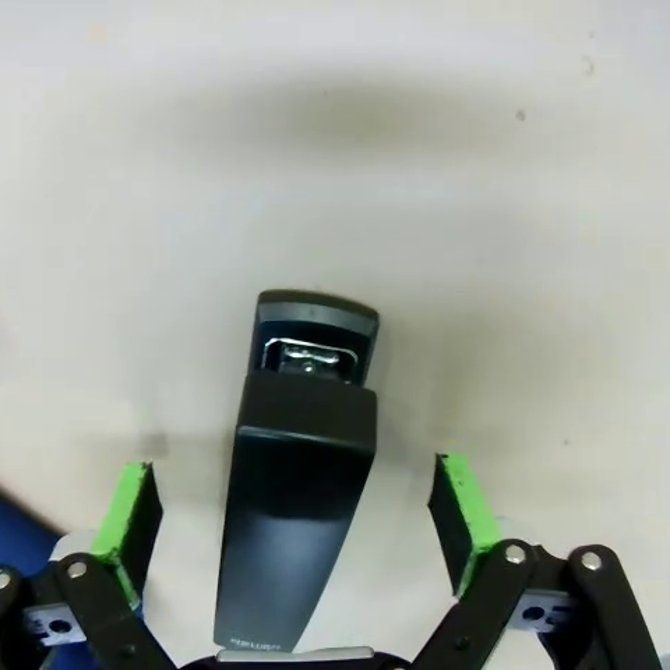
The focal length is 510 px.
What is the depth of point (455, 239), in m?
0.126
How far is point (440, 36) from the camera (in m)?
0.106
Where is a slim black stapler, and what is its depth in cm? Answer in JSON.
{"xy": [298, 447], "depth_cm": 10.9}
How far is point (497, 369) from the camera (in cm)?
13.9
